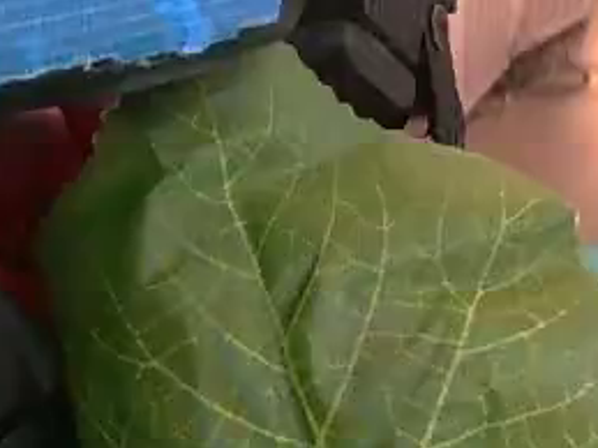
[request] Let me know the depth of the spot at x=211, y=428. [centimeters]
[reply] ~8.0 cm
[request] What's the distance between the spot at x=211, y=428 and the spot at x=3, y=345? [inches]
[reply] ~0.9 in
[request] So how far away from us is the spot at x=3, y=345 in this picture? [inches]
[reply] ~3.4 in
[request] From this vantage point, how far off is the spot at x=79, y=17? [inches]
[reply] ~2.7 in
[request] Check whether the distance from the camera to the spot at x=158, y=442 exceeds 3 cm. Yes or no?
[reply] yes
